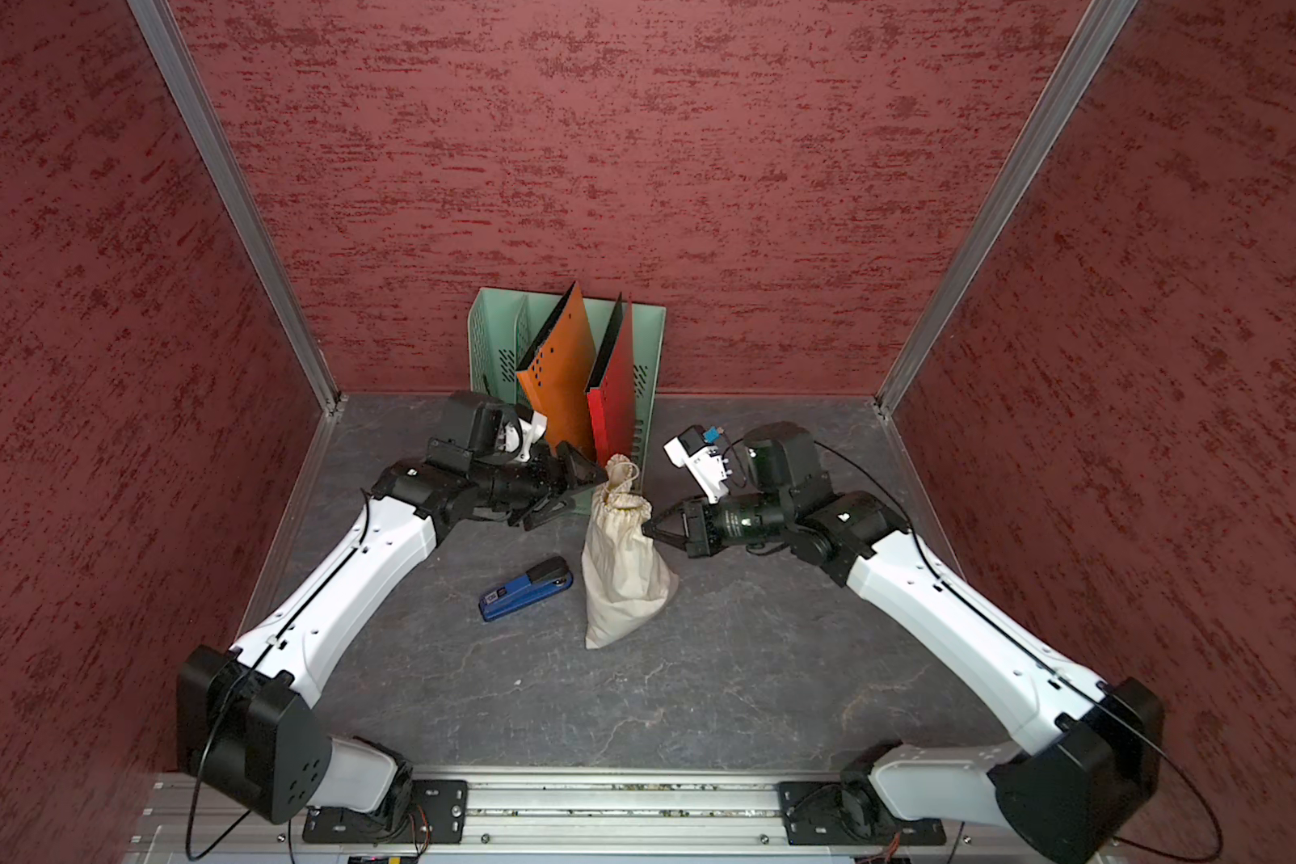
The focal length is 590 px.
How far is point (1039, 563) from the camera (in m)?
0.86
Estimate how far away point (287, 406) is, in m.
1.11
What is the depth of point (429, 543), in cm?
54.9
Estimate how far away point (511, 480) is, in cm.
66.1
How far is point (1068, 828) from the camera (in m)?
0.42
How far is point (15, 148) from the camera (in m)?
0.58
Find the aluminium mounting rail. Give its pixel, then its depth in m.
(495, 811), 0.770 m
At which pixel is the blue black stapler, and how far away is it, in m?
(551, 576), 0.940 m
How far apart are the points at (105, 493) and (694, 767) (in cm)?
81.5
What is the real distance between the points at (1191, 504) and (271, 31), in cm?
124.6
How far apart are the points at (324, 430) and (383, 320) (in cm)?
28.8
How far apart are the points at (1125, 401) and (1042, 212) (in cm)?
31.6
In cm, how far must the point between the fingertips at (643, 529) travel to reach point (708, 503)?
10.5
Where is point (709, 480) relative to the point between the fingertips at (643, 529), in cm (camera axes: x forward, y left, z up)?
-5.7, -6.9, 6.4
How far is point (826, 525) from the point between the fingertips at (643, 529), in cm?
24.3
